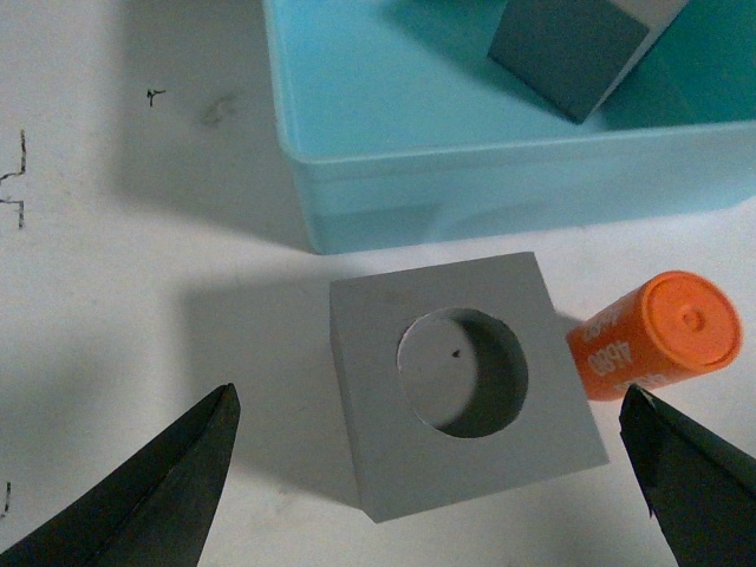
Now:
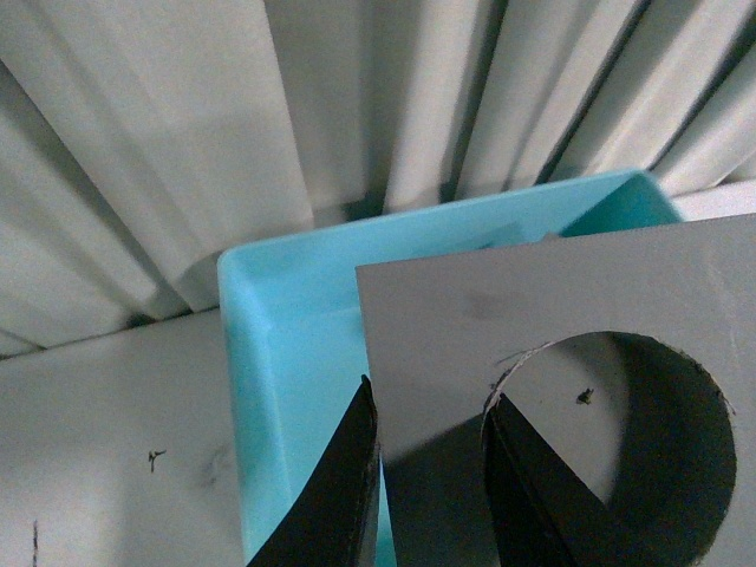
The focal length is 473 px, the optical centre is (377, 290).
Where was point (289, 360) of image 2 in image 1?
[306, 30]
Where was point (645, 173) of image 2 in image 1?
out of view
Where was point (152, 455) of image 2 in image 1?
[151, 92]
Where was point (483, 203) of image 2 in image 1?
out of view
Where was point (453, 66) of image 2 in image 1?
out of view
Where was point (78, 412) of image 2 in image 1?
[70, 45]
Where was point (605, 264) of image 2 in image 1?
moved
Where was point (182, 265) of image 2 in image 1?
out of view
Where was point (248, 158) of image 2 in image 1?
out of view
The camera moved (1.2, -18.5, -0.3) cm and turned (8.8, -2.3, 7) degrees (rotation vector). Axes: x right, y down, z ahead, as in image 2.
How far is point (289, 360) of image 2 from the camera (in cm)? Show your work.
In image 1: (306, 30)
Lens distortion: small
Without the rotation = (306, 30) rotated by (-8.8, 2.3, -7) degrees = (305, 127)
Parallax in y = 127 - 360 = -233 px
Pixels from centre = 127 - 290 = -163 px
Depth = (focal length * move down - pixels from centre * move ahead) / parallax = (473 * (-18.5) - (-163) * (-0.3)) / (-233) = (-8750.5 - 48.9) / (-233) = -8799.4 / (-233) = 37.8 cm
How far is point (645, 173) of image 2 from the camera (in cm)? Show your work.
In image 1: out of view, so can't triangulate
Depth ~ 35.8 cm
